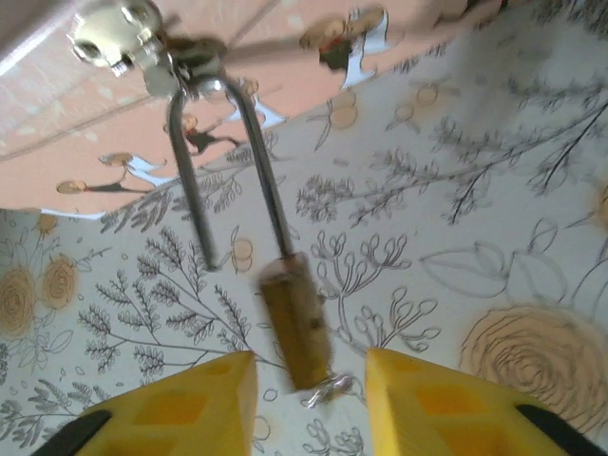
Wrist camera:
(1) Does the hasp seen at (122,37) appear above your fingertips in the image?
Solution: Yes.
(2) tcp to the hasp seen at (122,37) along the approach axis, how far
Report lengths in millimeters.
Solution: About 26 mm.
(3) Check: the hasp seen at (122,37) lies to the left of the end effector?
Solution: Yes.
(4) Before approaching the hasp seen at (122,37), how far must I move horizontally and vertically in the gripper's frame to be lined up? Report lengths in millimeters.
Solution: Left by 43 mm; up by 76 mm.
